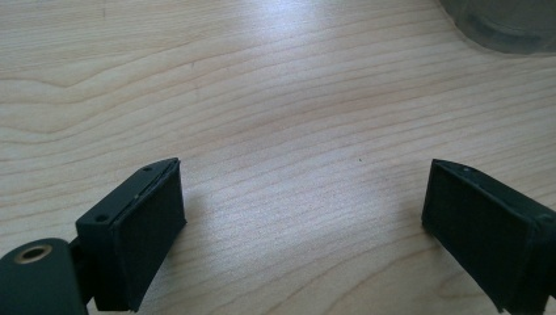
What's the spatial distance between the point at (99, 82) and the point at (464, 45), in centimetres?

It's about 17.6 centimetres.

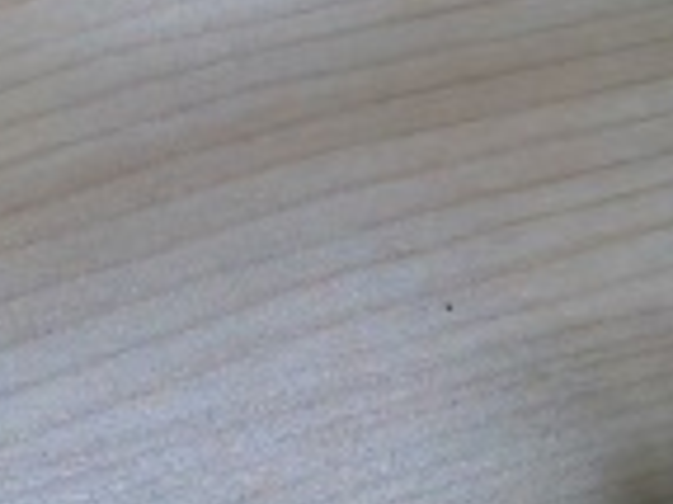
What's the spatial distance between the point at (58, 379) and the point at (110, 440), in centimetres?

It's about 0.9 centimetres.

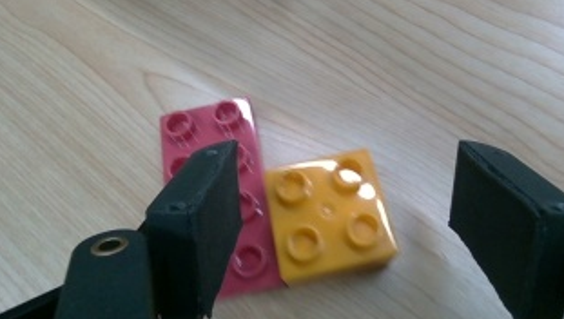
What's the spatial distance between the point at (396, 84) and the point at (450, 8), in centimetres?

It's about 4.5 centimetres.

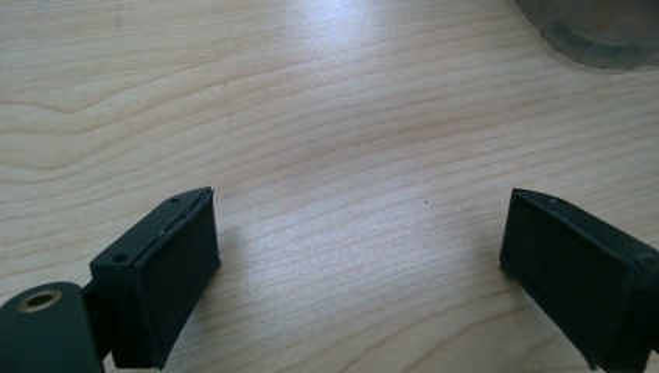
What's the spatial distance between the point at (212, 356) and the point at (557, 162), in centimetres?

It's about 12.4 centimetres.

